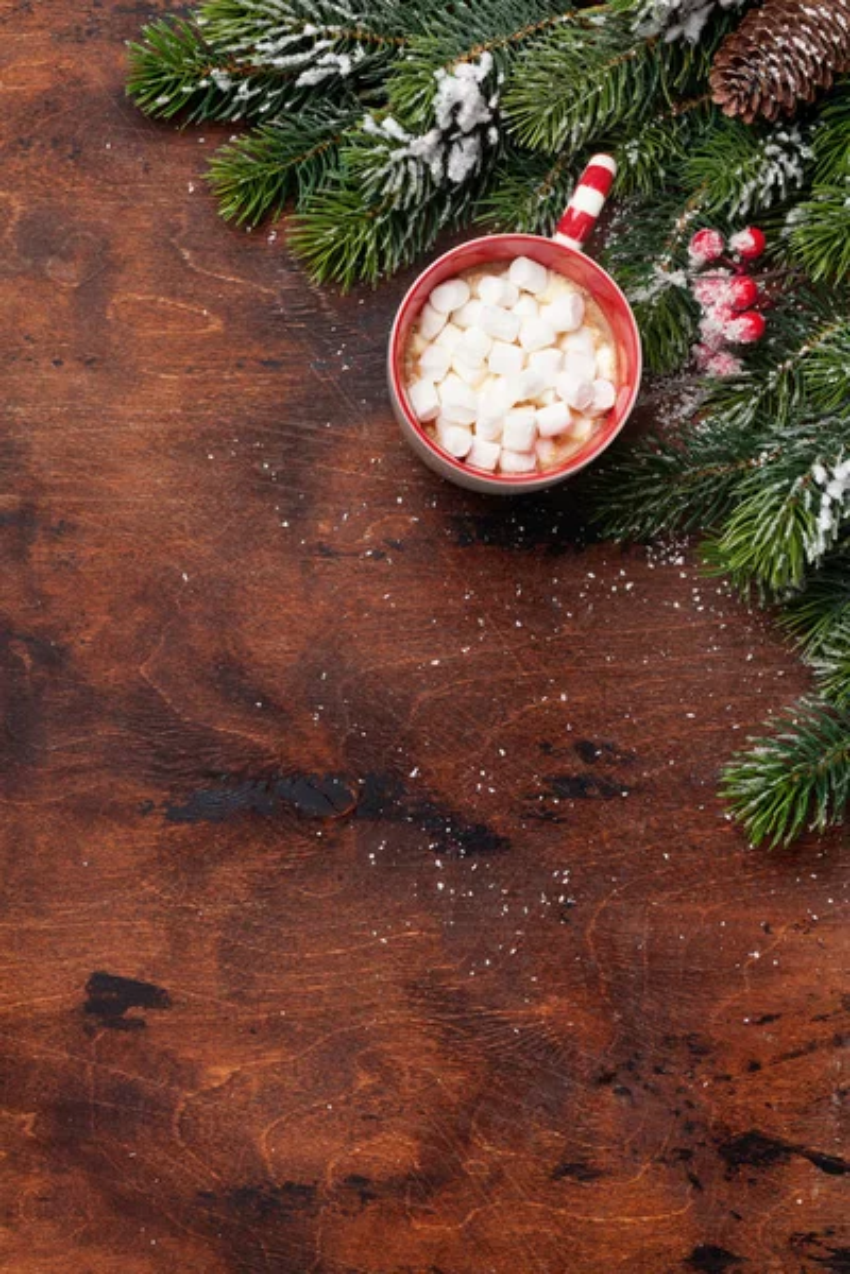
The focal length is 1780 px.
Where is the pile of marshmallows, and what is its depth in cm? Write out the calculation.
Position in the image: (511, 368)
Edges: (489, 274), (534, 470)
Span in pixels = sqrt((534 - 489)**2 + (470 - 274)**2) = 201 px
Actual span ~ 6.9 cm
Depth = focal length * actual span / span in pixels = 1780 * 6.9 / 201 = 61.1 cm
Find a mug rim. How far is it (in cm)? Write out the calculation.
Position in the image: (419, 425)
Edges: (479, 236), (534, 487)
Span in pixels = sqrt((534 - 479)**2 + (487 - 236)**2) = 257 px
Actual span ~ 8.7 cm
Depth = focal length * actual span / span in pixels = 1780 * 8.7 / 257 = 60.3 cm
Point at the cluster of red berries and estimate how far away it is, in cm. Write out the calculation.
Position in the image: (725, 296)
Edges: (723, 374), (734, 234)
Span in pixels = sqrt((734 - 723)**2 + (374 - 234)**2) = 140 px
Actual span ~ 4.8 cm
Depth = focal length * actual span / span in pixels = 1780 * 4.8 / 140 = 61.0 cm
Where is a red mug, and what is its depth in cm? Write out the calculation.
Position in the image: (557, 262)
Edges: (455, 478), (608, 156)
Span in pixels = sqrt((608 - 455)**2 + (478 - 156)**2) = 357 px
Actual span ~ 12.2 cm
Depth = focal length * actual span / span in pixels = 1780 * 12.2 / 357 = 60.8 cm
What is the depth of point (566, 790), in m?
0.64
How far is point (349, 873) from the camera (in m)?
0.64
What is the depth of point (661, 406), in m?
0.64
